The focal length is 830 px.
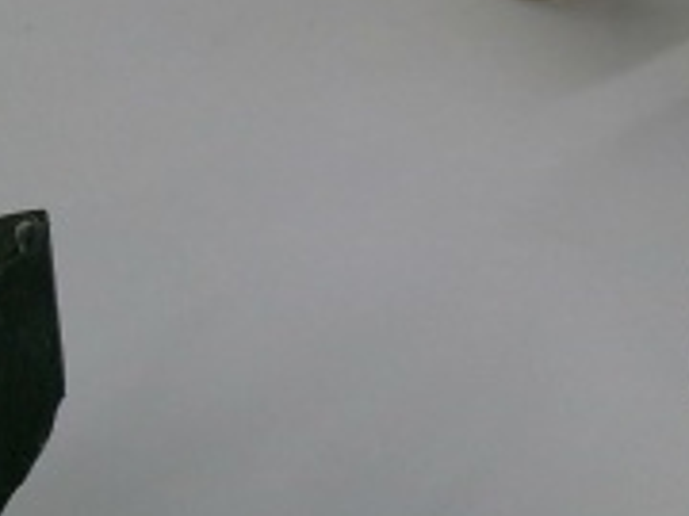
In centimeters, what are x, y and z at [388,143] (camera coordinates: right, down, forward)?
(1.4, -3.8, 27.7)

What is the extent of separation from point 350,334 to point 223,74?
0.114 meters

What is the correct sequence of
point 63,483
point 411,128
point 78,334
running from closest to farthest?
point 63,483 → point 78,334 → point 411,128

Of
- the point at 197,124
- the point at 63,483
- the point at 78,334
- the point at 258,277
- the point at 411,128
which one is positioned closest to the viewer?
the point at 63,483

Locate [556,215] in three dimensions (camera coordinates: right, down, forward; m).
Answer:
(0.068, -0.014, 0.269)

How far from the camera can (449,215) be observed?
259 mm

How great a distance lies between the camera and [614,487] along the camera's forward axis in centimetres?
20.4

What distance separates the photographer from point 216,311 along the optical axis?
0.215 metres

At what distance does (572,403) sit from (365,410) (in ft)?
0.185

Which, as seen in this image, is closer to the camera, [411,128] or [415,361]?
[415,361]

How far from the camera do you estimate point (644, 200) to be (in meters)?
0.283

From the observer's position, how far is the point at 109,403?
0.191 metres

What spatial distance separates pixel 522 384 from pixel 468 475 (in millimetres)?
34

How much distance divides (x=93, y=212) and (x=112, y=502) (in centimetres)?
8.7

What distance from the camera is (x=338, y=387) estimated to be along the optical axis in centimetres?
20.7

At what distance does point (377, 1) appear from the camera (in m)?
0.337

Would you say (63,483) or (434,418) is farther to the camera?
(434,418)

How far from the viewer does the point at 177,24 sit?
299 millimetres

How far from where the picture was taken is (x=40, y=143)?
0.801ft

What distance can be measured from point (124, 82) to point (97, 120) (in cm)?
2.2

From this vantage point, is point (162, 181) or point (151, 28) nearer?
point (162, 181)

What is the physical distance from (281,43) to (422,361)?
142mm

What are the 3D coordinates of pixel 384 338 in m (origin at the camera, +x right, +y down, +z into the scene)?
(0.010, 0.021, 0.221)
